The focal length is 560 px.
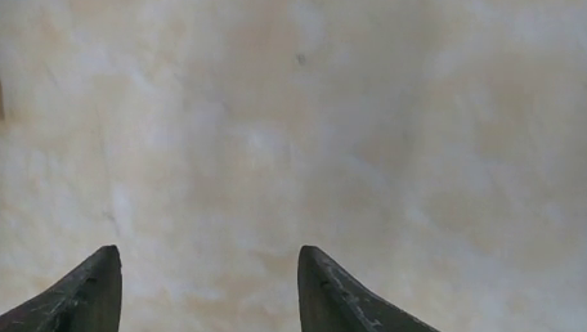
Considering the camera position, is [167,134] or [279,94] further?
[167,134]

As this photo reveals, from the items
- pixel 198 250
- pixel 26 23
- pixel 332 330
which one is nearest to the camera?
pixel 332 330

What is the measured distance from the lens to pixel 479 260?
0.227 m

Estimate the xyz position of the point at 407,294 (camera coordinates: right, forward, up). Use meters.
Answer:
(0.047, 0.238, -0.053)

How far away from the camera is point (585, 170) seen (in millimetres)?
213

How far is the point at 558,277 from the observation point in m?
0.218

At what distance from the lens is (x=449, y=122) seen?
230mm

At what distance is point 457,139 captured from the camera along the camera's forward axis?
0.229 metres

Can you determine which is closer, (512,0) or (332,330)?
(332,330)

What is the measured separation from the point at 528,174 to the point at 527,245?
27 millimetres

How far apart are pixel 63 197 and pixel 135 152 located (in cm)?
5.9

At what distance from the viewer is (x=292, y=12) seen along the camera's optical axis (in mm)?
251

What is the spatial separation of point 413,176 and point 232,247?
0.092 metres

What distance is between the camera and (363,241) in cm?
24.4

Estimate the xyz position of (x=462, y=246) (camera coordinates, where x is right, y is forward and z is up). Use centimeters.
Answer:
(6.6, 22.9, -3.2)

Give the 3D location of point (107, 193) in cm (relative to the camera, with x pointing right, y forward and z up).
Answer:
(-10.2, 29.5, -1.5)

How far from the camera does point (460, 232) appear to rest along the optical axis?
230 millimetres

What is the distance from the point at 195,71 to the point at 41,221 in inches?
5.33

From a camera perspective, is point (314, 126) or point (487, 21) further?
point (314, 126)

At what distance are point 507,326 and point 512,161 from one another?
6.4cm

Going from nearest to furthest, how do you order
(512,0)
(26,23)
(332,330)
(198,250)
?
(332,330) < (512,0) < (198,250) < (26,23)

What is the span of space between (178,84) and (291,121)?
64mm

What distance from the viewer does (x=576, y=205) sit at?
215 mm
